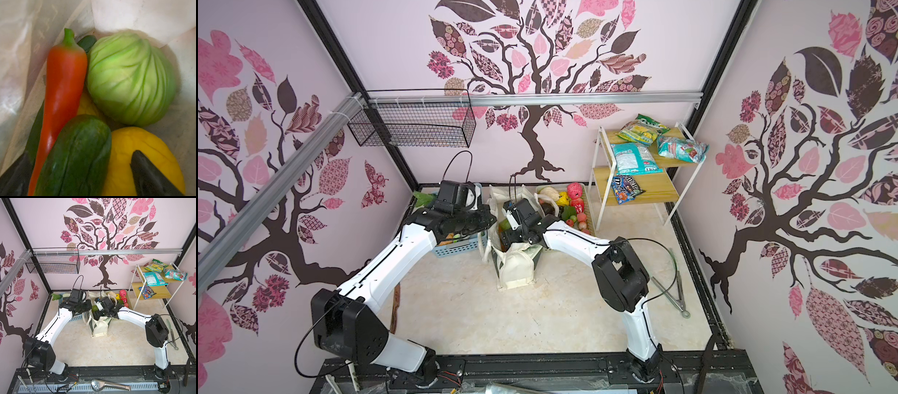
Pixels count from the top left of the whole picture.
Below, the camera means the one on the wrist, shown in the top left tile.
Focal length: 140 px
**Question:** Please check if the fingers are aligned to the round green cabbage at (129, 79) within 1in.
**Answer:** No

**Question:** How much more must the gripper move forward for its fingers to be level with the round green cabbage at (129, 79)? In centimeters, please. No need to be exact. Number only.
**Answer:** 4

